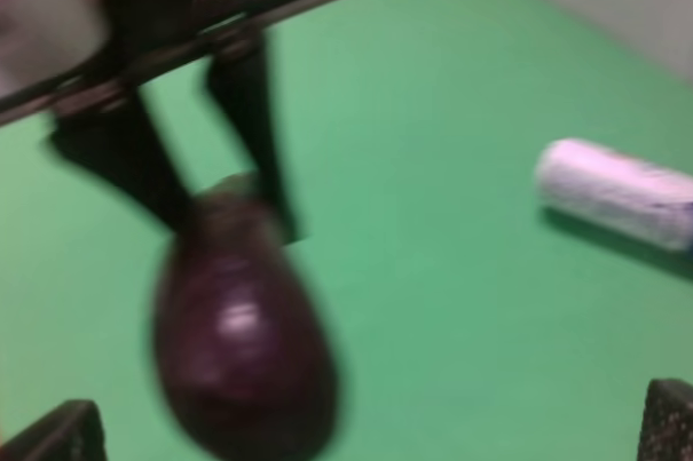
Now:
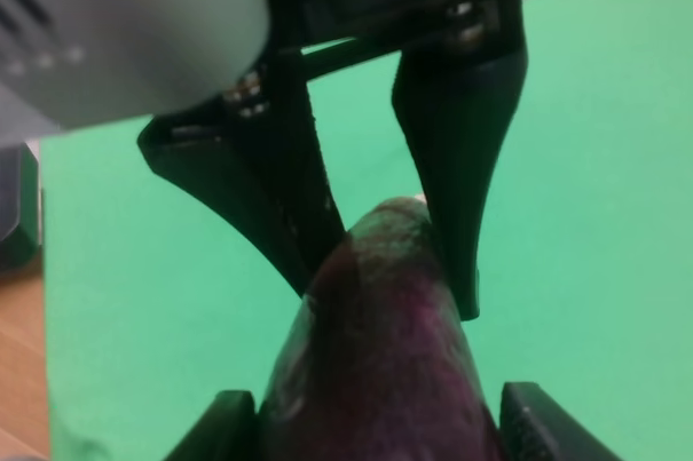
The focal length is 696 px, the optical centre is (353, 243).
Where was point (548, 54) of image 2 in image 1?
[386, 94]
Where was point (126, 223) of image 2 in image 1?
[46, 284]
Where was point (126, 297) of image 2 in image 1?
[54, 344]
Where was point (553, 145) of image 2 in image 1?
[400, 162]
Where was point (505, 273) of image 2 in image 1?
[375, 266]
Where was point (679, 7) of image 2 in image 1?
[484, 43]
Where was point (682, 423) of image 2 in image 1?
[525, 351]
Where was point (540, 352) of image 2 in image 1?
[410, 320]
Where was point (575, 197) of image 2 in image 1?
[422, 198]
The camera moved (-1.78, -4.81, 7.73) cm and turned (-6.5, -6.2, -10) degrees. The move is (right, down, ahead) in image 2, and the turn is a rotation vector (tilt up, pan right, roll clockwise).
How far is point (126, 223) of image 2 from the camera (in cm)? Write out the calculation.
Match in image 1: (46, 284)
Lens distortion: small
Corrected for the turn = (46, 284) rotated by (6.5, 6.2, 10) degrees = (135, 160)
Disparity in y = 160 − 223 = -63 px
Pixels from centre = 160 − 243 = -83 px
Depth = (focal length × move down − pixels from centre × move ahead) ÷ disparity = (696 × (-4.81) − (-83) × 7.73) ÷ (-63) = (-3347.76 − (-641.59)) ÷ (-63) = -2706.17 ÷ (-63) = 43.0 cm
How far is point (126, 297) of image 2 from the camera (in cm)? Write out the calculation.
Match in image 1: (54, 344)
Lens distortion: small
Corrected for the turn = (54, 344) rotated by (6.5, 6.2, 10) degrees = (135, 218)
Disparity in y = 218 − 297 = -79 px
Pixels from centre = 218 − 243 = -25 px
Depth = (focal length × move down − pixels from centre × move ahead) ÷ disparity = (696 × (-4.81) − (-25) × 7.73) ÷ (-79) = (-3347.76 − (-193.25)) ÷ (-79) = -3154.51 ÷ (-79) = 39.9 cm
